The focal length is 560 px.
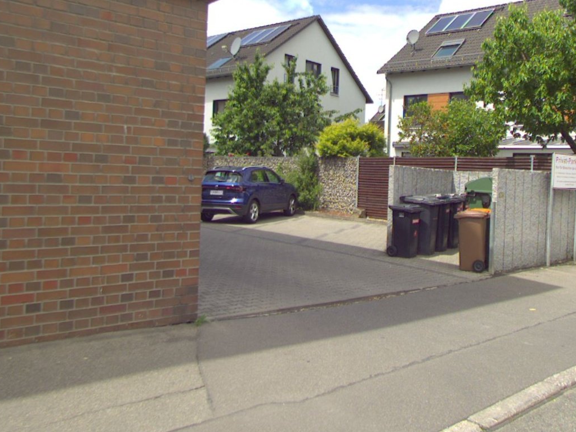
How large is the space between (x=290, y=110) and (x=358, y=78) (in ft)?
44.8

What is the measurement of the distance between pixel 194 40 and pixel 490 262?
601 cm

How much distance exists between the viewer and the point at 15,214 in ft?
14.5

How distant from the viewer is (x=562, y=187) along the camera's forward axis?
32.2 feet

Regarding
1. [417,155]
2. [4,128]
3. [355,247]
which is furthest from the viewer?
[417,155]

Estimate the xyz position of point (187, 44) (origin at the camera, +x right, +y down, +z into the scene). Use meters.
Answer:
(-0.92, -1.53, 5.11)

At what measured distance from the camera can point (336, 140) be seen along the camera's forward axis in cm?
1832

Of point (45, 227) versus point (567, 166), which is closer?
point (45, 227)

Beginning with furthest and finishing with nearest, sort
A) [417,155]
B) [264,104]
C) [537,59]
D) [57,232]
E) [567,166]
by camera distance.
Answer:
[264,104] > [417,155] > [537,59] > [567,166] > [57,232]

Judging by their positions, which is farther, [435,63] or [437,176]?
[435,63]

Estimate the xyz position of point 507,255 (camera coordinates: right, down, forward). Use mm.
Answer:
(3519, 613, 8854)

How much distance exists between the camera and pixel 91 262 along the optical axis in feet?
15.7

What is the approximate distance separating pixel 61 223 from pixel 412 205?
6.56 m

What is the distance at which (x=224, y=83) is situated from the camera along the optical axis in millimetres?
30773

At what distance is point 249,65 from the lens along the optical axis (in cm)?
2538

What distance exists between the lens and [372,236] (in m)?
12.7

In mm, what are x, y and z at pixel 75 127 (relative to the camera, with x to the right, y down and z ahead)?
(-1730, -702, 4595)

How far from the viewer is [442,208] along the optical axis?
10.7 metres

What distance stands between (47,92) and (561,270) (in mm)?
7899

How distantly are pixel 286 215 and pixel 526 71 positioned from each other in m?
8.35

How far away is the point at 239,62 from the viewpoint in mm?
30544

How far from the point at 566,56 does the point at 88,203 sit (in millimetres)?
11599

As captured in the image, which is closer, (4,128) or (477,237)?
(4,128)
